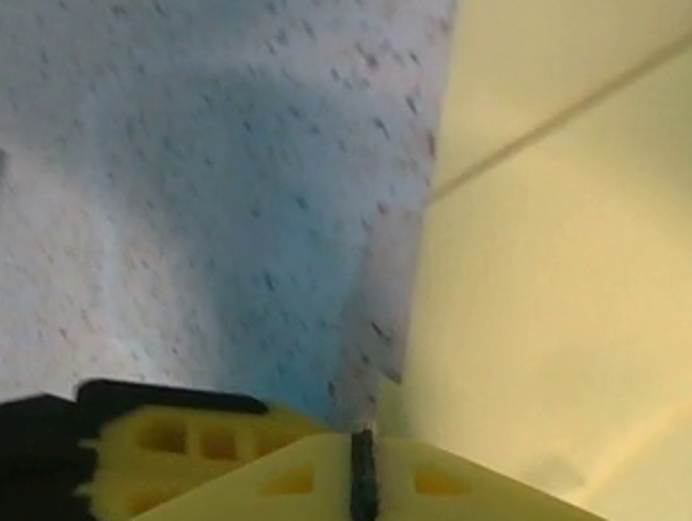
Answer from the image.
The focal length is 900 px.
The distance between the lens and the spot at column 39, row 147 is 316 mm.
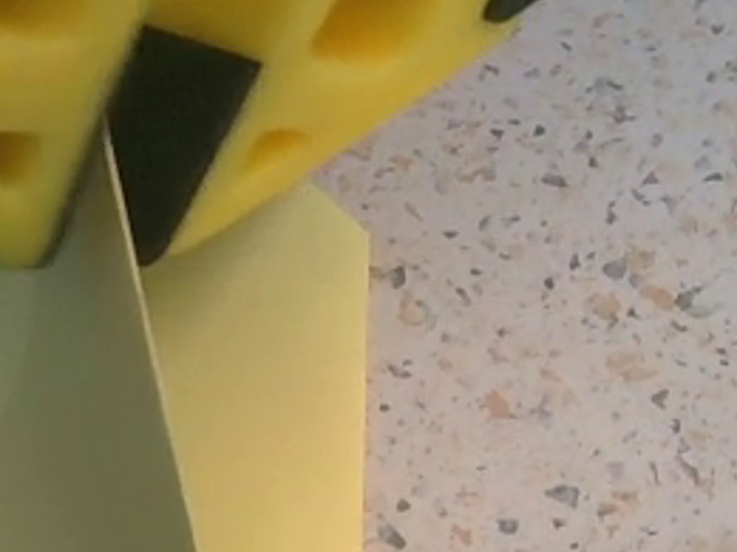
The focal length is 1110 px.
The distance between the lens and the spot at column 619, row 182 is 158 mm.
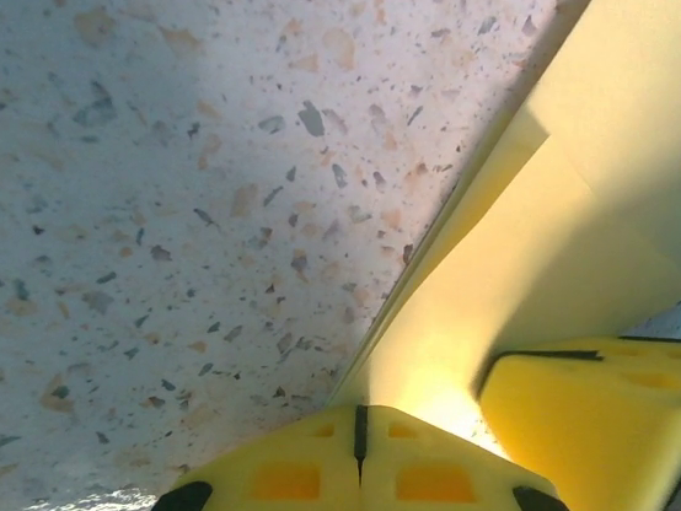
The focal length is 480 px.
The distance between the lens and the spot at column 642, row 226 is 113 mm.
